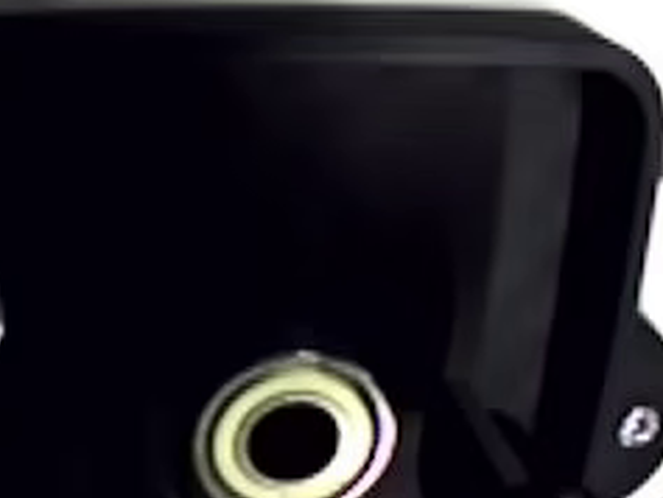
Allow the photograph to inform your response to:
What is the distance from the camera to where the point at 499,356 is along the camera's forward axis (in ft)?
0.627

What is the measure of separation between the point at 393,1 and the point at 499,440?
0.070m

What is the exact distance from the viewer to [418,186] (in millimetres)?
175

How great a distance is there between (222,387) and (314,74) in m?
0.053

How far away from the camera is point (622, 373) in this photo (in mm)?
194

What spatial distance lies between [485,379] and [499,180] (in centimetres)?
3.8

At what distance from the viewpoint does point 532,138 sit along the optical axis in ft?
0.575

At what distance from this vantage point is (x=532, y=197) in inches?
7.06

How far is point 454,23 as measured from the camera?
163mm

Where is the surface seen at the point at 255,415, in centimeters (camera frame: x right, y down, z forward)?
(-1.2, 2.7, 17.6)

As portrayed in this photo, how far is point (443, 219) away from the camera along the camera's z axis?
0.583 feet

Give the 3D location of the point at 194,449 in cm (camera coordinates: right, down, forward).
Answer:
(-2.3, 3.4, 17.8)

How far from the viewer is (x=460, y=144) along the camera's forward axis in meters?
0.173

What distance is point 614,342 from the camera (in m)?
0.178

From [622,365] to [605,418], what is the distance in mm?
13

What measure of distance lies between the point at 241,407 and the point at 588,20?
0.285 ft

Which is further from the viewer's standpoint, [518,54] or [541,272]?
[541,272]

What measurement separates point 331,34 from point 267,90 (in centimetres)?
1.4

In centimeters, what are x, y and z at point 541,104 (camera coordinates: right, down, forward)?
(3.5, -2.3, 17.3)
